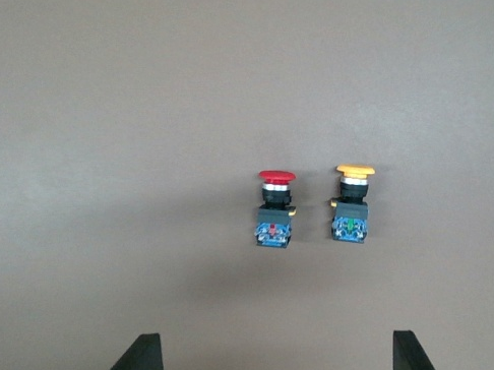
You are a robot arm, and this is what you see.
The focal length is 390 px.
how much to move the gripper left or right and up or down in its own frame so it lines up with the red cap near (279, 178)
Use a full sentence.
Aligning the claw with the red cap near (279, 178) in the gripper frame takes 11 millimetres left and 50 millimetres up.

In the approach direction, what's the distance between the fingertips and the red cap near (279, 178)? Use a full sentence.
Measured along the approach axis, the fingertips are short of the red cap near (279, 178) by 239 millimetres.

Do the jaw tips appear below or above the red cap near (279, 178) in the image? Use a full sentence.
The jaw tips appear below the red cap near (279, 178) in the image.

